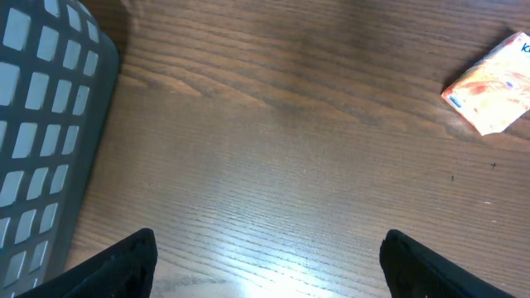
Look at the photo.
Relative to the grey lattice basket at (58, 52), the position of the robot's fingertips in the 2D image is lower.
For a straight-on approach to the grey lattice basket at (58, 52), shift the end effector 15.5 cm to the left and 5.0 cm up.
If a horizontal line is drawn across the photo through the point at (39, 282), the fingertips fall above it.
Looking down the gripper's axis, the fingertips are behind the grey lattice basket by 13.9 cm.
